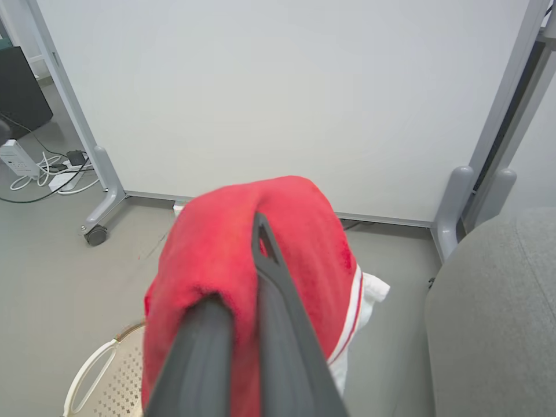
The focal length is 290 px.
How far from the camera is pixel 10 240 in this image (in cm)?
82.5

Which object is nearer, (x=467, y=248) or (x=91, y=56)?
(x=467, y=248)

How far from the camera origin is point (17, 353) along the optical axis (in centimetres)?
54.9

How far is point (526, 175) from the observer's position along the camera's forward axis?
615 mm

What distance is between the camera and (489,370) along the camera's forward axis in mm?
290

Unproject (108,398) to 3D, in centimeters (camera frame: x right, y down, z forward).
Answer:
(-26.7, 30.2, 41.2)

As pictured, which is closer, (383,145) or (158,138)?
(383,145)

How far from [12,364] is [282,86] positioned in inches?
32.81

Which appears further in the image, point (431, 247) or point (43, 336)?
point (431, 247)

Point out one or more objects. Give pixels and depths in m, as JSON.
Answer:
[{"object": "grey seat", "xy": [517, 313], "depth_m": 0.288}]

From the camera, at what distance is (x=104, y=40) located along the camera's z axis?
58.8 centimetres

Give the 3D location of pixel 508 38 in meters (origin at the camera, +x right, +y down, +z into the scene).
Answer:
(0.376, -0.277, 0.474)

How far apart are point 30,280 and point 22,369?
0.271 metres

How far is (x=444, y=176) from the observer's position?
25.59 inches

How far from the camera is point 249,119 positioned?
0.649 m

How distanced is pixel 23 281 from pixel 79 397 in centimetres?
41.8

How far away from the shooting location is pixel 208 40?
0.554m

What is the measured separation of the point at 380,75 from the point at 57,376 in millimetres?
875
